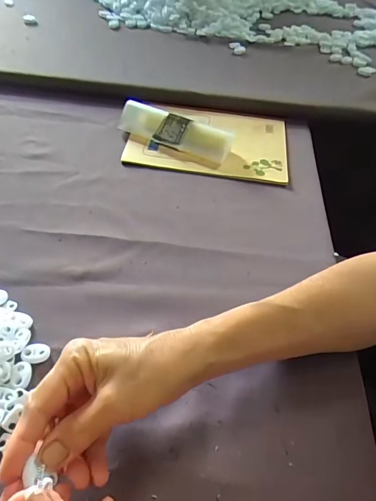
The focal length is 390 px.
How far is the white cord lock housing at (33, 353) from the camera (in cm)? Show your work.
Edge pixels: (20, 353), (50, 353)
Real size ≈ 2.4 cm
Apparent size = 50 - 20 = 30 px
Distance from the camera = focal length · real size / apparent size = 390 · 2.4 / 30 = 31.2 cm
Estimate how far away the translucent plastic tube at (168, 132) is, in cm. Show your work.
Edge pixels: (122, 110), (230, 151)
Real size ≈ 14.9 cm
Apparent size = √((230 - 122)² + (151 - 110)²) = 116 px
Distance from the camera = focal length · real size / apparent size = 390 · 14.9 / 116 = 50.1 cm
